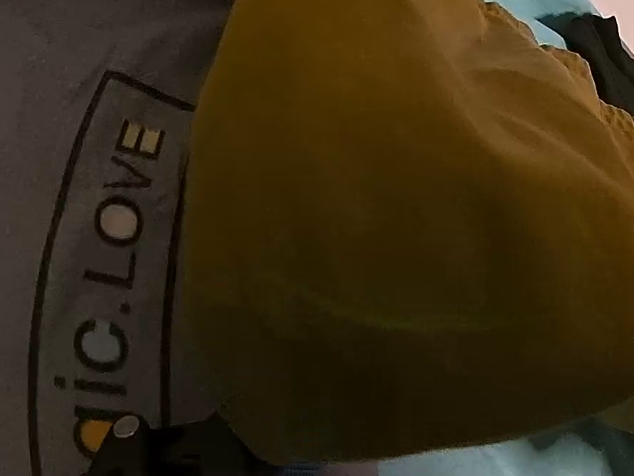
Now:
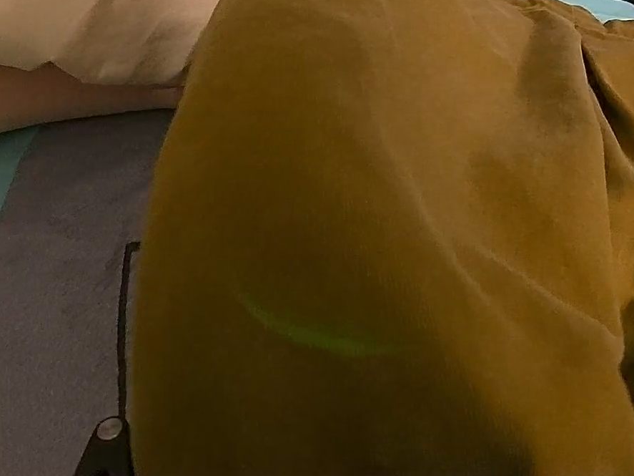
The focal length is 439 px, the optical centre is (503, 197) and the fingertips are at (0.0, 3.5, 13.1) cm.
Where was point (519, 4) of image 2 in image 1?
[479, 5]
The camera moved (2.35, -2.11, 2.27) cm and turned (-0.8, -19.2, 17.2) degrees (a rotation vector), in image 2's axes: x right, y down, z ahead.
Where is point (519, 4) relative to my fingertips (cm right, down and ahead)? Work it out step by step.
Same point in image 1: (479, 5)
Lens distortion: too large to triangulate
Depth by eye ≈ 18.3 cm
Right of the camera ≈ 0.7 cm
Down from the camera ≈ -8.6 cm
Offset = (right, down, depth) - fingertips = (0.7, -8.6, 18.3) - (0.0, 3.5, 13.1) = (0.7, -12.1, 5.2) cm
Between the fingers? no
